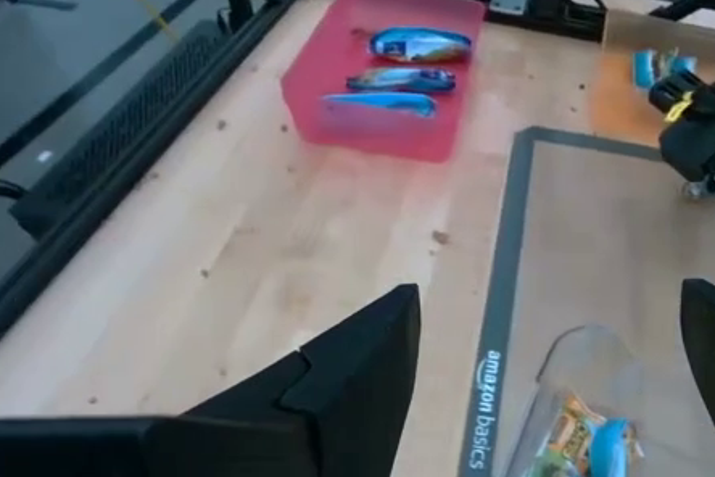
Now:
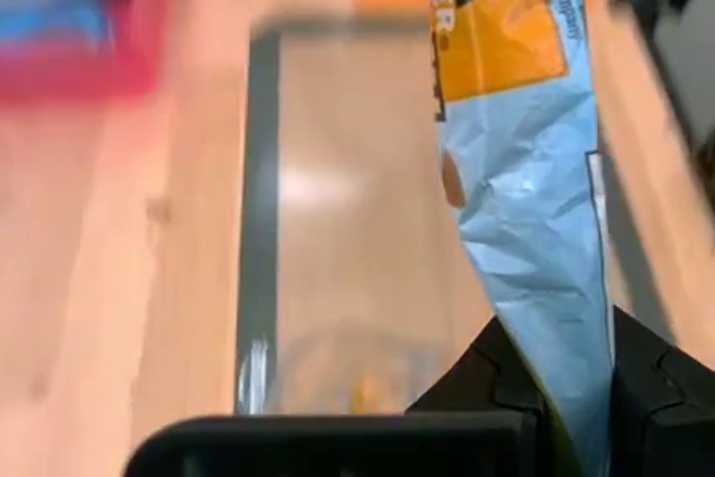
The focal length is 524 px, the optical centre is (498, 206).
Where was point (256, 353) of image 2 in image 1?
[492, 360]
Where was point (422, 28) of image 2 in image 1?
[638, 154]
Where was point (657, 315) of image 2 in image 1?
out of view
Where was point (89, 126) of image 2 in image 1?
[404, 173]
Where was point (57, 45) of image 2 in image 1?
[411, 118]
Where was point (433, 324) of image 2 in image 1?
[625, 373]
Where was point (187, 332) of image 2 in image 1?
[447, 325]
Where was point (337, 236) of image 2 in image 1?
[559, 287]
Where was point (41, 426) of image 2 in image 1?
hidden
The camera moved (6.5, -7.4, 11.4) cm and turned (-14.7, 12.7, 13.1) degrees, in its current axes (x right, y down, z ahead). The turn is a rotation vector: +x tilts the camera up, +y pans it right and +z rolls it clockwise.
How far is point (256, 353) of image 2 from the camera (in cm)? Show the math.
Match in image 1: (492, 360)
Lens distortion: small
Corrected for the turn = (492, 360) rotated by (14.7, -12.7, -13.1) degrees = (396, 234)
Parallax in x = 396 - 256 = 140 px
Pixels from centre = 396 - 498 = -102 px
Depth = (focal length * move right - pixels from centre * move ahead) / parallax = (524 * 6.5 - (-102) * 11.4) / 140 = (3406 - (-1162.8)) / 140 = 4568.8 / 140 = 32.6 cm
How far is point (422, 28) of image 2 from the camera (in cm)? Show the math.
Match in image 1: (638, 154)
Lens distortion: small
Corrected for the turn = (638, 154) rotated by (14.7, -12.7, -13.1) degrees = (493, -3)
Parallax in x = 493 - 422 = 71 px
Pixels from centre = 493 - 498 = -5 px
Depth = (focal length * move right - pixels from centre * move ahead) / parallax = (524 * 6.5 - (-5) * 11.4) / 71 = (3406 - (-57)) / 71 = 3463 / 71 = 48.8 cm
